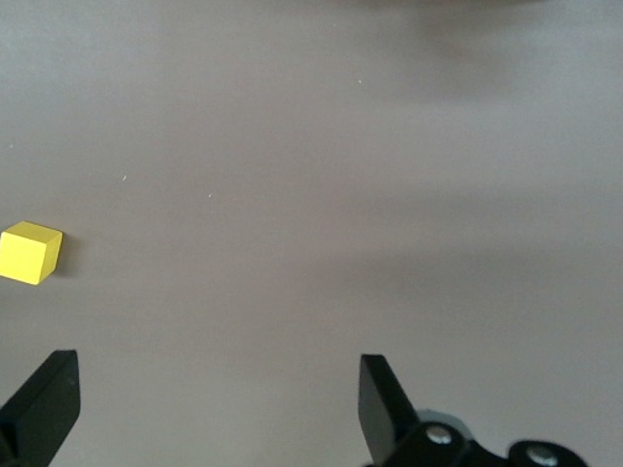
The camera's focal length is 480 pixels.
from the fingertips, is the block under 29 centimetres away
Return a boolean.
Answer:
false
